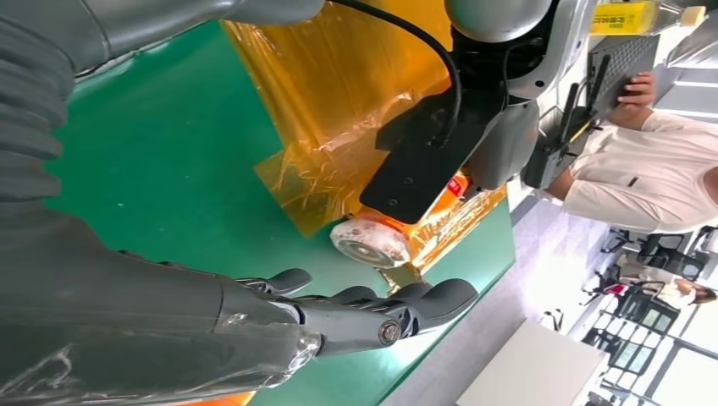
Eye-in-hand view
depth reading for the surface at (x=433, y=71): 361 millimeters
